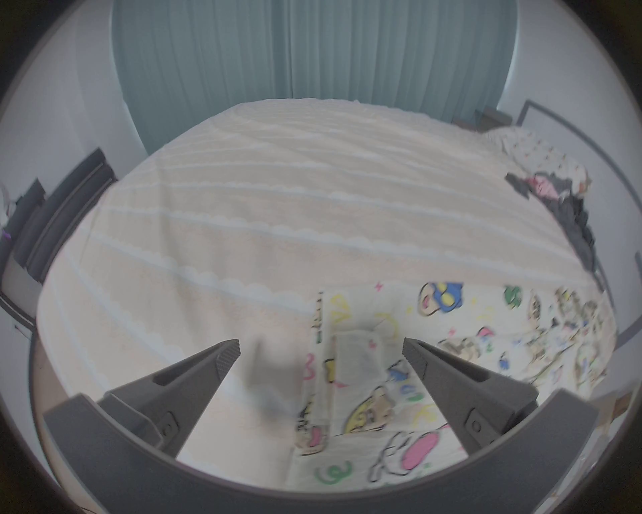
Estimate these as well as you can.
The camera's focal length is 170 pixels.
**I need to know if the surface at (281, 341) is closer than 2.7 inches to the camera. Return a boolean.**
False

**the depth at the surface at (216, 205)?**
8.5 inches

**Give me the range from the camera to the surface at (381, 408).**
3.2 inches

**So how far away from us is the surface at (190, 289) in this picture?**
5.7 inches

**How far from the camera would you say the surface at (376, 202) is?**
8.7 inches

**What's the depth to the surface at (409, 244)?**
7.1 inches

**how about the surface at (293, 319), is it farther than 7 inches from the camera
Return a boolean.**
False

